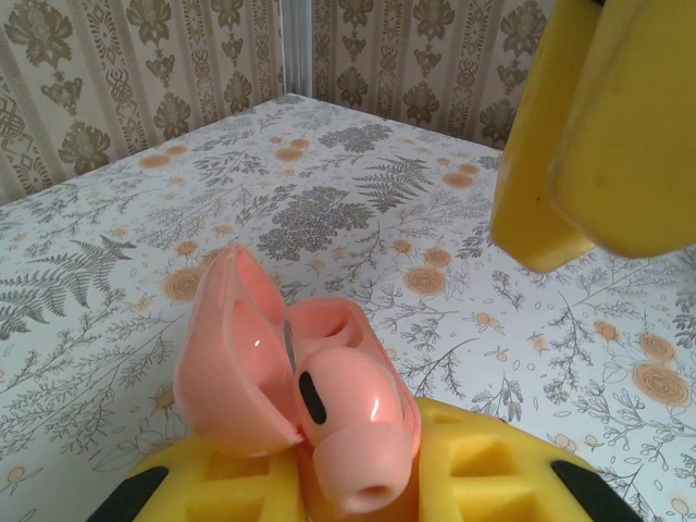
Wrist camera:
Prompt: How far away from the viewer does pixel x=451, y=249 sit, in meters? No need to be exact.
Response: 0.45 meters.

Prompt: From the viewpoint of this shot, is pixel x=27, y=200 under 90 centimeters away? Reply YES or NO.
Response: YES.

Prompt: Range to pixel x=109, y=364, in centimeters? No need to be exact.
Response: 32 centimeters.

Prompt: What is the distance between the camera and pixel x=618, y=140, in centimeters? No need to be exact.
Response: 4 centimeters.

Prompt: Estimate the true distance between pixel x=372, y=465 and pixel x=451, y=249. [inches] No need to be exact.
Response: 16 inches.

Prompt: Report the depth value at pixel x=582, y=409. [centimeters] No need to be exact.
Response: 30 centimeters.

